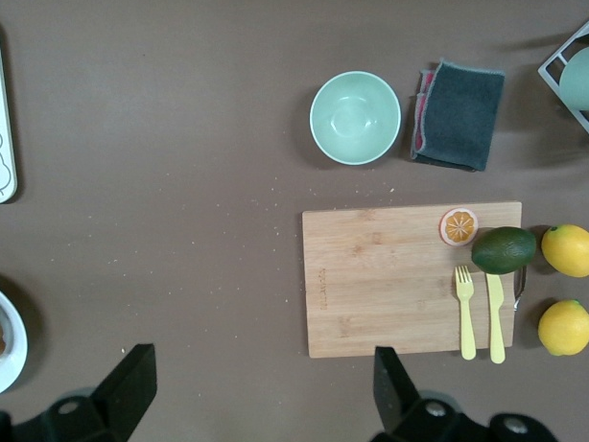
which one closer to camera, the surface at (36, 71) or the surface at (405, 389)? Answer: The surface at (405, 389)
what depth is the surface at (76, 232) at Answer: ~0.572 m
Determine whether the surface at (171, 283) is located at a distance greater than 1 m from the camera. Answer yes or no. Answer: No
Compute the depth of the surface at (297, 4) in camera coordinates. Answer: ~0.514 m
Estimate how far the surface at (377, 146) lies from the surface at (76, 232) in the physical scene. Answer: ~0.473 m
